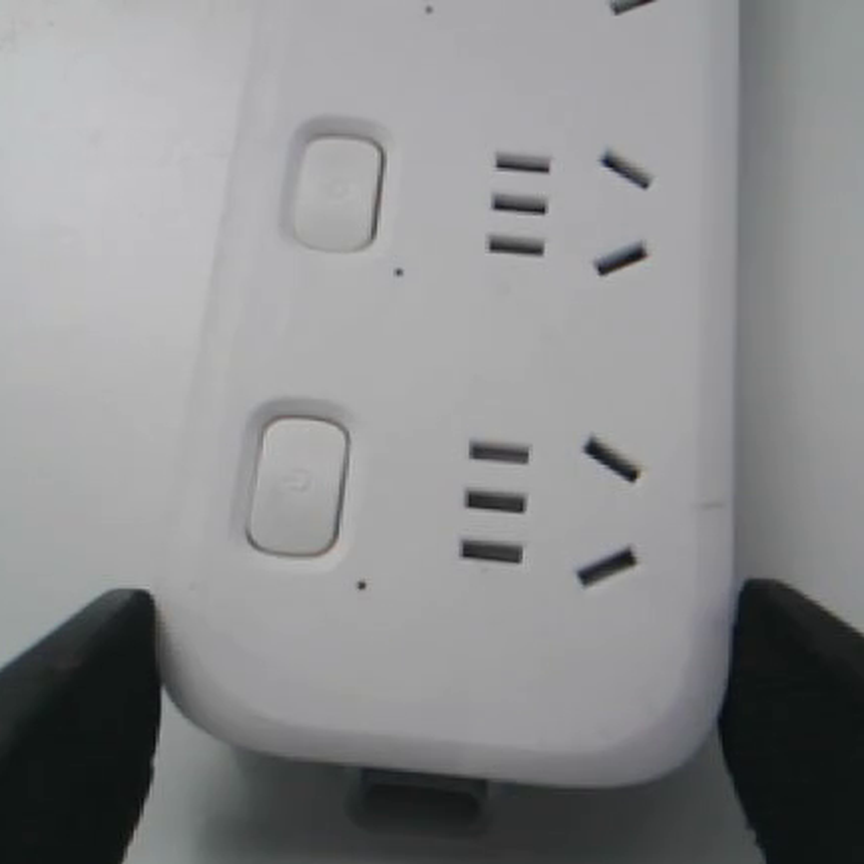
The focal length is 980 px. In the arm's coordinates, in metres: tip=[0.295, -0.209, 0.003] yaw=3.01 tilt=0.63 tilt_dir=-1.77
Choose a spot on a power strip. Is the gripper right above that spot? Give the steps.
Power strip: at (447, 563)
Where the gripper would land: (446, 696)
Offset right in the picture ~ -0.002 m
Offset up in the picture ~ 0.014 m
Picture right, in the arm's axes = (cos(yaw), sin(yaw)) = (cos(3.01), sin(3.01)) = (-0.991, 0.131)
Picture up, in the arm's axes = (-sin(yaw), cos(yaw)) = (-0.131, -0.991)
Move = offset right * picture right + offset up * picture up = -0.002 * (-0.991, 0.131) + 0.014 * (-0.131, -0.991) = (0.000, -0.014) m
Goal = tip + move = (0.295, -0.209) + (0.000, -0.014) = (0.295, -0.223) m
Length of the move = sqrt(0.000**2 + (-0.014)**2) = 0.014 m
Lined up (within 0.02 m)? 0.014 < 0.02, so yes
